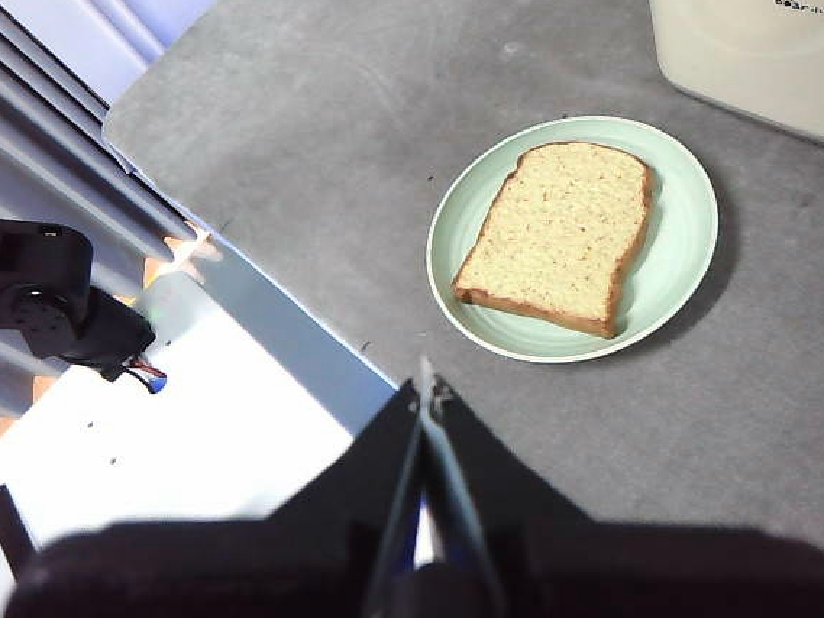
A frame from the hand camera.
Question: Planning a pinch grasp on the pale green plate @ column 682, row 233: how wide is it, in centimeters?
Answer: 19.6 cm

Question: camera to the bread @ column 566, row 230 distance pls
[centimeters]
Answer: 44.7 cm

Question: How far does the cream toaster @ column 762, row 10 lie from the point of view of this shot, in centimeters?
Answer: 36.0 cm

